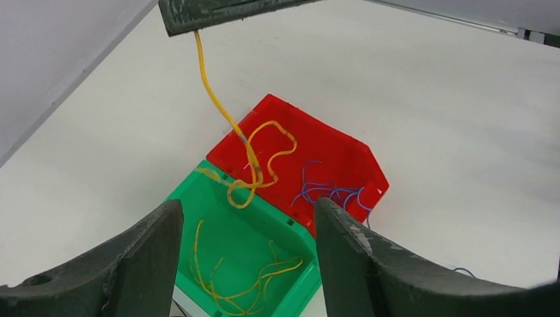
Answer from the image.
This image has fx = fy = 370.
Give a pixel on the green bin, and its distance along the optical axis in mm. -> column 222, row 210, 466 mm
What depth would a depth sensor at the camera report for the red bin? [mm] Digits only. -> 444
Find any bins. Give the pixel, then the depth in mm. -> column 247, row 270, 428 mm
